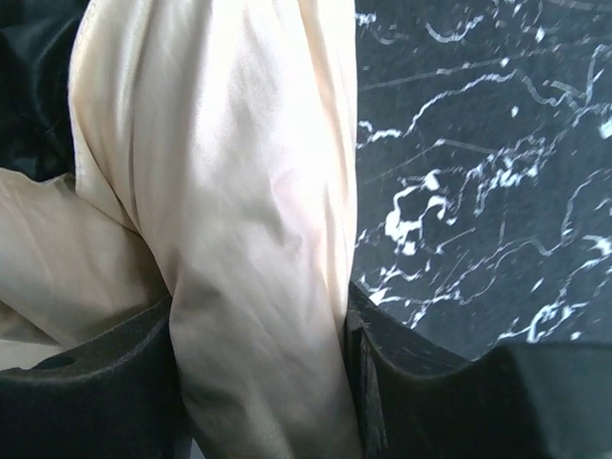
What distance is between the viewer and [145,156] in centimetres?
10.1

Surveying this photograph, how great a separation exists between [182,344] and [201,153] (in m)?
0.044

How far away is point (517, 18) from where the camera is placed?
0.774 ft

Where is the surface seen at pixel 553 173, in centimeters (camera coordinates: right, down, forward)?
(14.7, -3.3, 26.2)

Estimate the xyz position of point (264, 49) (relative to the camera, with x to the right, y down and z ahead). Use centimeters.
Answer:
(-1.0, -4.1, 9.9)

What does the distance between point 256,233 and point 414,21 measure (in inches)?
5.93

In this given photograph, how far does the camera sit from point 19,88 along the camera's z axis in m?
0.115

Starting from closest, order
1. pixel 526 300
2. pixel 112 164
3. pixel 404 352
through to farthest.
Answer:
1. pixel 404 352
2. pixel 112 164
3. pixel 526 300

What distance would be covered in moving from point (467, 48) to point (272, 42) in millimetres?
153

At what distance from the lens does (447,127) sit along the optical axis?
0.214 metres

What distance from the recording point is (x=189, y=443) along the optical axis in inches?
4.49

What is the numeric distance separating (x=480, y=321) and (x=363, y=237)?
0.095 m

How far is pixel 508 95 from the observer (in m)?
0.236

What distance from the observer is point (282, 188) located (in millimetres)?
99

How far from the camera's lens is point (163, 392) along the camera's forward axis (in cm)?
9.1

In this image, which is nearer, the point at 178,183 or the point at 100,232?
the point at 178,183

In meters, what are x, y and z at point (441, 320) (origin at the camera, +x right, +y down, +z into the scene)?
(0.068, 0.046, 0.220)

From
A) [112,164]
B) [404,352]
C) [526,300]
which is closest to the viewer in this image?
[404,352]

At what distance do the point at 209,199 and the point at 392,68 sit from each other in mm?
131

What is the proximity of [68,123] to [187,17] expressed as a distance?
0.047m

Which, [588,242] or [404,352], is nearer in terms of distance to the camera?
[404,352]

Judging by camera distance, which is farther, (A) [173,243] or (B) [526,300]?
(B) [526,300]

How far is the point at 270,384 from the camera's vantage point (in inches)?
3.89
